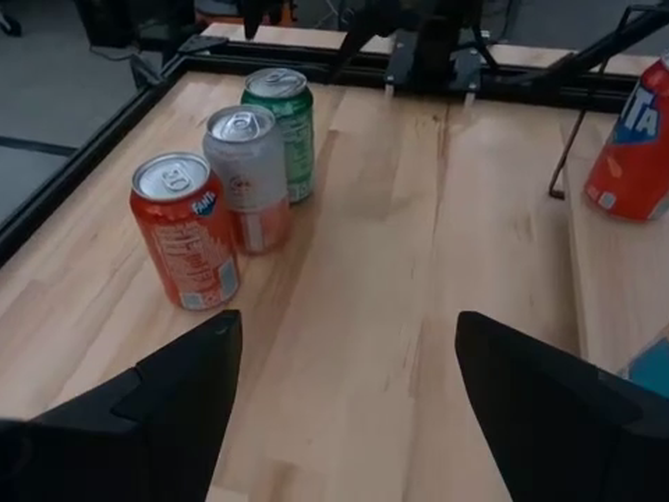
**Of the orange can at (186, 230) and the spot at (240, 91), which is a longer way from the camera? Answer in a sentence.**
Ranking the orange can at (186, 230) and the spot at (240, 91) by depth, the farther comes out as the spot at (240, 91).

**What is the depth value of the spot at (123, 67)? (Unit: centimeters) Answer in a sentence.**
The depth of the spot at (123, 67) is 258.5cm.

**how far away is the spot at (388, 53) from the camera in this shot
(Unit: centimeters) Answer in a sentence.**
The camera sees the spot at (388, 53) at a depth of 66.9cm.

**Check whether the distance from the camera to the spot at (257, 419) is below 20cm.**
no

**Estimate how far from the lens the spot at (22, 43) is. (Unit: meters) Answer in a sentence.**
The range from the camera to the spot at (22, 43) is 2.825m.

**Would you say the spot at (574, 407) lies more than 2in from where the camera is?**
yes

